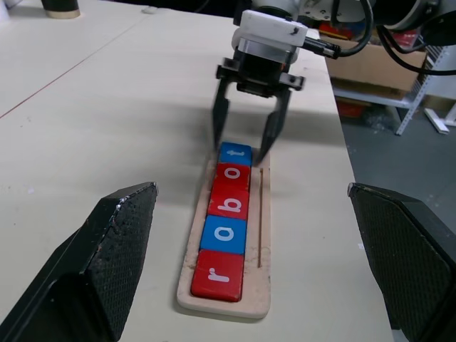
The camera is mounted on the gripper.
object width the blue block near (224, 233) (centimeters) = 3.3
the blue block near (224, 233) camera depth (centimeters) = 22.1
